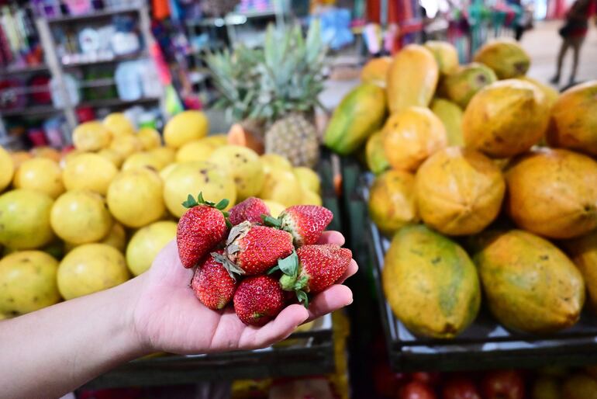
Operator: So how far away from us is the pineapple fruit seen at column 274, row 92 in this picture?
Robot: 115.1 cm
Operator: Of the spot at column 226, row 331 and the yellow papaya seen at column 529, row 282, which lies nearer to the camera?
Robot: The spot at column 226, row 331
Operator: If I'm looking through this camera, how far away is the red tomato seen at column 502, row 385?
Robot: 74.7 cm
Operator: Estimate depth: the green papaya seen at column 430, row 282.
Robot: 61.6 cm
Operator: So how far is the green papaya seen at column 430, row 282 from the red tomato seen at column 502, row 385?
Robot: 27.6 cm
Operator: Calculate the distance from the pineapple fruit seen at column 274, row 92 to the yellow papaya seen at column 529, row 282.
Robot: 75.8 cm
